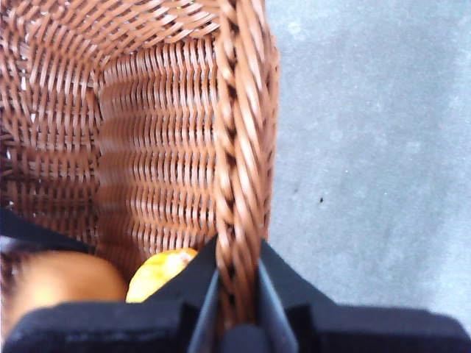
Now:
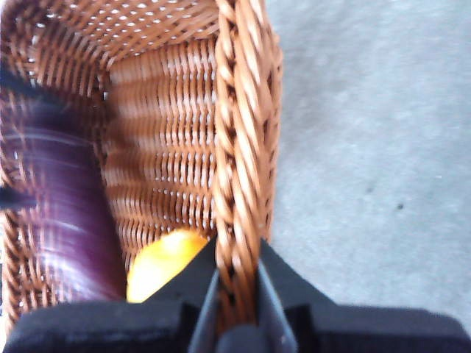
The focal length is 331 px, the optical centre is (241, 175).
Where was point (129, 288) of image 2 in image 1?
hidden
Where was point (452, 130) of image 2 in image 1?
[350, 133]
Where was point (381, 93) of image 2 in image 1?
[293, 109]
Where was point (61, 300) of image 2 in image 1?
hidden
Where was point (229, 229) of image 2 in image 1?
moved
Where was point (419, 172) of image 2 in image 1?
[331, 169]
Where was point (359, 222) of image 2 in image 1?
[291, 219]
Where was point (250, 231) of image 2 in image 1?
moved
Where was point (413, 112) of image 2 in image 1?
[320, 121]
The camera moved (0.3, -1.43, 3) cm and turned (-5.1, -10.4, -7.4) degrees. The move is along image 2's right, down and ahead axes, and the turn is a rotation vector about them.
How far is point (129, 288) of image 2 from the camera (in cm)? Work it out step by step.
In image 1: hidden, so can't triangulate
Depth by eye: about 17.7 cm
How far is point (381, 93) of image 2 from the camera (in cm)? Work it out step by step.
In image 1: (293, 109)
Lens distortion: small
Corrected for the turn = (293, 109) rotated by (5.1, 10.4, 7.4) degrees = (370, 86)
Disparity in x = 370 - 381 = -11 px
Pixels from centre = 370 - 241 = 129 px
Depth = (focal length * move right - pixels from centre * move ahead) / disparity = (331 * 0.3 - 129 * 3) / (-11) = (99.3 - 387) / (-11) = -287.7 / (-11) = 26.2 cm
